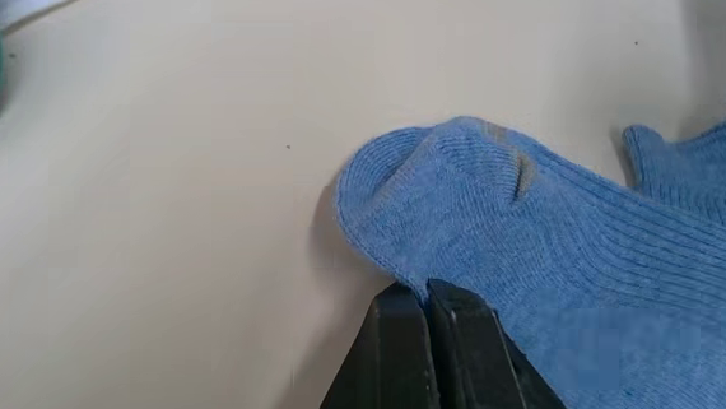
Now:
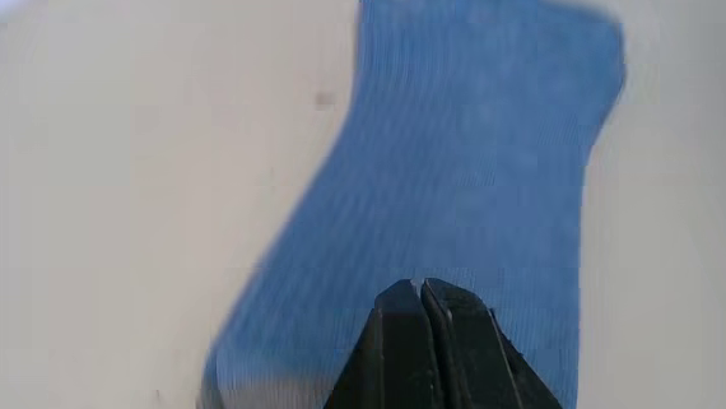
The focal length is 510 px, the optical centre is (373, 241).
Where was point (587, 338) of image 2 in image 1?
out of view
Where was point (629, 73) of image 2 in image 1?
out of view
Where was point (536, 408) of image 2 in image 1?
on the gripper
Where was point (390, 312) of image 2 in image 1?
on the gripper
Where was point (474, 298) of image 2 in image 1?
on the gripper
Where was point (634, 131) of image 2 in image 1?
out of view
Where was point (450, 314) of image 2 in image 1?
on the gripper
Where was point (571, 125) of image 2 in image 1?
out of view
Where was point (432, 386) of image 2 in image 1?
on the gripper
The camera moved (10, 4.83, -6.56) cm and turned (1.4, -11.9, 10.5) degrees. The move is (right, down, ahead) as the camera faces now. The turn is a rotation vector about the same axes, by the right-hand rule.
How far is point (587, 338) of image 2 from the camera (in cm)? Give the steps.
In image 1: out of view, so can't triangulate
Depth by eye ≈ 13.4 cm
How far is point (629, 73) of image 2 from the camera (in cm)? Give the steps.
In image 1: out of view, so can't triangulate
Depth by eye ≈ 19.3 cm
